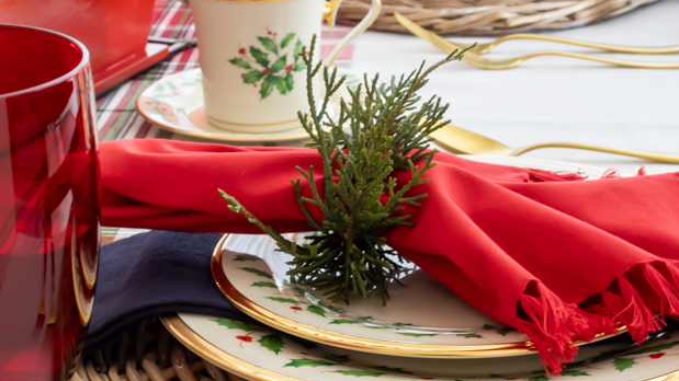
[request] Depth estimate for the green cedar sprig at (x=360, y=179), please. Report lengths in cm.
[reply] About 77.8 cm from the camera.
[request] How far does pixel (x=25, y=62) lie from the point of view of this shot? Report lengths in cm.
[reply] It's 69.2 cm away.
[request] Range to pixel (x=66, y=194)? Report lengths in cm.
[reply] Its depth is about 66.3 cm.
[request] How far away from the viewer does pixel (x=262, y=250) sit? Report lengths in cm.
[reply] 81.8 cm from the camera.
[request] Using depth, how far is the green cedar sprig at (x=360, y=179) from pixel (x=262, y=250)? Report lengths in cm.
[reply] It's about 7.5 cm.
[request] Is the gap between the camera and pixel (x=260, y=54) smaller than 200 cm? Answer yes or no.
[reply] yes
